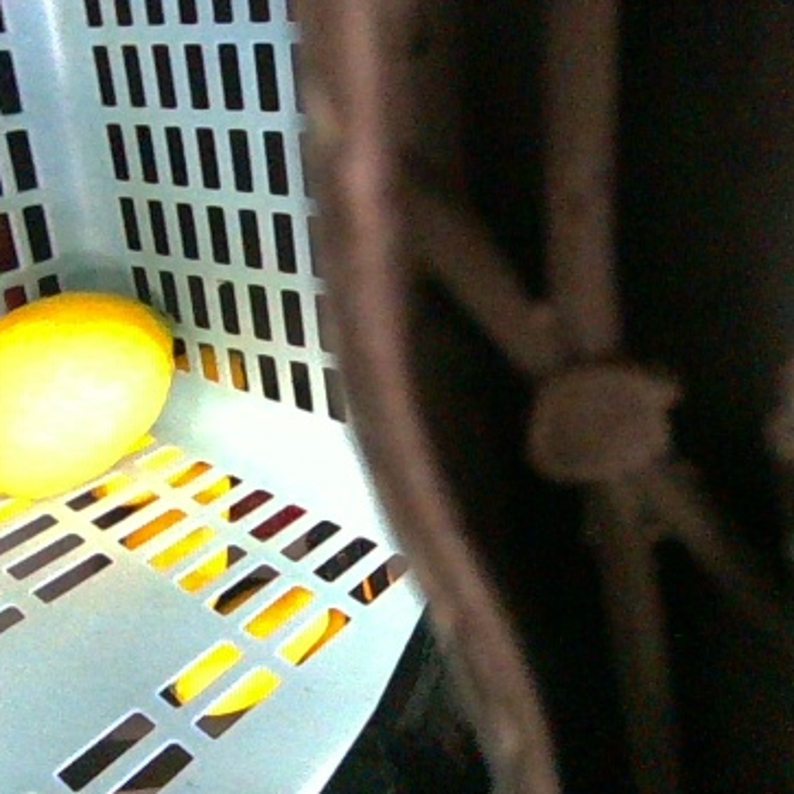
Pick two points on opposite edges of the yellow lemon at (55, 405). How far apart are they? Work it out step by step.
Physical span ≈ 6.7 cm
Edges: (55, 296), (55, 495)
Span in pixels = 495 - 296 = 199 px
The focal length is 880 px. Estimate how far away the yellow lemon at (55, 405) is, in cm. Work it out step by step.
Distance from the camera = focal length · physical span / span in pixels = 880 · 6.7 / 199 = 29.6 cm
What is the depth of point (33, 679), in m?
0.223
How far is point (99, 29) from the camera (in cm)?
28.5
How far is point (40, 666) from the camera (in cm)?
22.9
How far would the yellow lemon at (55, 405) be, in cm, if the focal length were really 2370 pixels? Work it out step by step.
Distance from the camera = focal length · physical span / span in pixels = 2370 · 6.7 / 199 = 79.8 cm
